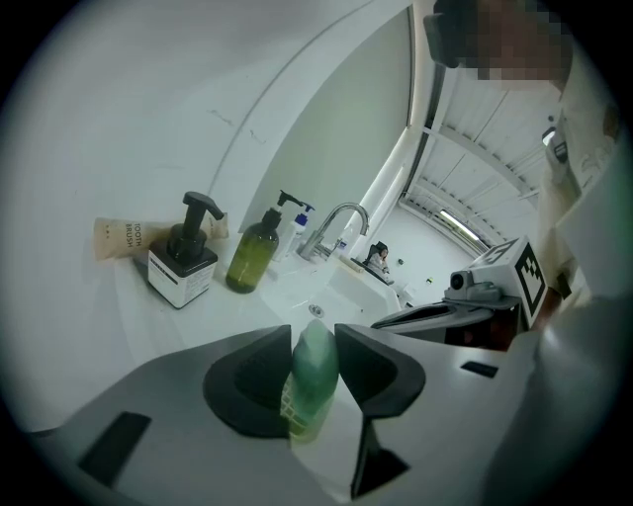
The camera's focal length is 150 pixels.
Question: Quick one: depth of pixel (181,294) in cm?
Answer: 13 centimetres

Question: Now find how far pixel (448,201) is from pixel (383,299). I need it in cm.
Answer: 348 centimetres

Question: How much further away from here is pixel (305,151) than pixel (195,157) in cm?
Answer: 23 centimetres

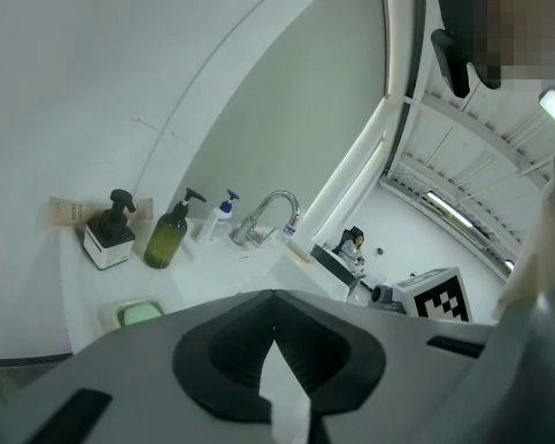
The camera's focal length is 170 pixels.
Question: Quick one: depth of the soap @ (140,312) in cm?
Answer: 19 centimetres

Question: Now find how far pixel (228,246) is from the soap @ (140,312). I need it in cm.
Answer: 36 centimetres

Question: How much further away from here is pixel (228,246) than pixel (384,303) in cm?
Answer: 38 centimetres

